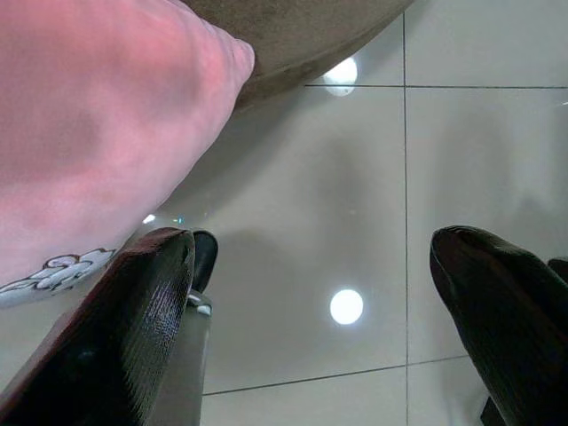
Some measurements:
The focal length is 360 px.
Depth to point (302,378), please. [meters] Around 0.690 m.
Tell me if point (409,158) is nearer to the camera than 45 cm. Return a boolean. False
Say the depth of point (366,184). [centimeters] Around 68.6 cm.
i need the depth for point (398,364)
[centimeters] Around 72.7 cm.
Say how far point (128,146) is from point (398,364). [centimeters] Around 72.6 cm.
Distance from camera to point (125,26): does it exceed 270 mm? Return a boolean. False
